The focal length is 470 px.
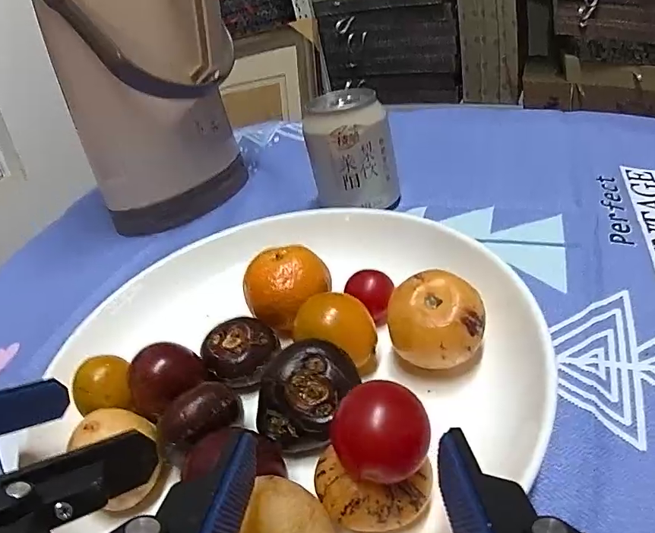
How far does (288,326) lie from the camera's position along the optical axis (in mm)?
236

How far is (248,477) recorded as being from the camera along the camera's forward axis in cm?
11.0

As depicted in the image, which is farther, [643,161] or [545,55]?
[545,55]

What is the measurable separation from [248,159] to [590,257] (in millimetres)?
378

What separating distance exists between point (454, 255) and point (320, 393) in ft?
0.365

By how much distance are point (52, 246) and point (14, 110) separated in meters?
1.006

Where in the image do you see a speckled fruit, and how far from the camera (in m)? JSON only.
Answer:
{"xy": [374, 494], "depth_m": 0.132}

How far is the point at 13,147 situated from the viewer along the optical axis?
1.140 meters

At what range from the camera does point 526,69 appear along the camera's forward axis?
3.935ft

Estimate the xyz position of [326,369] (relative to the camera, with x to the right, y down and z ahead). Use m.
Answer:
(-0.001, 0.040, 0.179)

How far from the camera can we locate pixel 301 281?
0.233m

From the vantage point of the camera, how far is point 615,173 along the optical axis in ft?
1.129

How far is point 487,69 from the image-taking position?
115.4cm

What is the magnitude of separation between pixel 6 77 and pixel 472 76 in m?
1.348

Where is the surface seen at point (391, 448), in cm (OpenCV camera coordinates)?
(1.8, 5.1, 12.3)

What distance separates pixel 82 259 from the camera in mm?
428

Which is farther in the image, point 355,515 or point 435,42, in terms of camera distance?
point 435,42

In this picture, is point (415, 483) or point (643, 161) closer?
point (415, 483)

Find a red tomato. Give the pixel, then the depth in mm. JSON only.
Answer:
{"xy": [380, 430], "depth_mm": 125}
